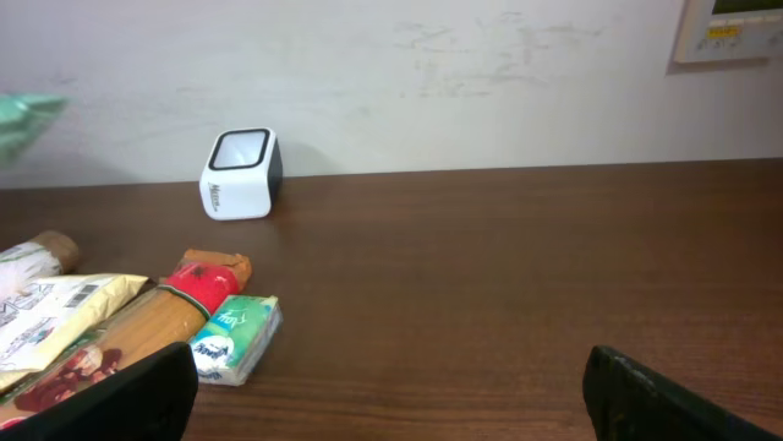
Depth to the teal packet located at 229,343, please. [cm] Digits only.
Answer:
30.0
